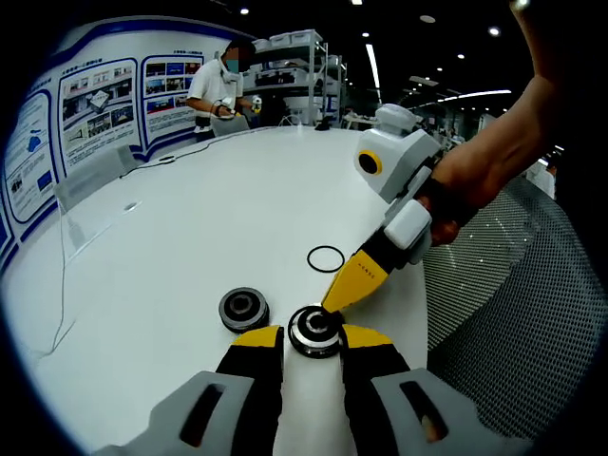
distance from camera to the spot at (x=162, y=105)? 1448 millimeters.
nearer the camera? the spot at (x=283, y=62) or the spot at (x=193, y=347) The spot at (x=193, y=347).
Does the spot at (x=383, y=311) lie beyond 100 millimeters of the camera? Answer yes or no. Yes.
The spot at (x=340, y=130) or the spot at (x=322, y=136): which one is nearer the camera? The spot at (x=322, y=136).
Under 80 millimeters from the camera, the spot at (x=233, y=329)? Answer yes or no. No.
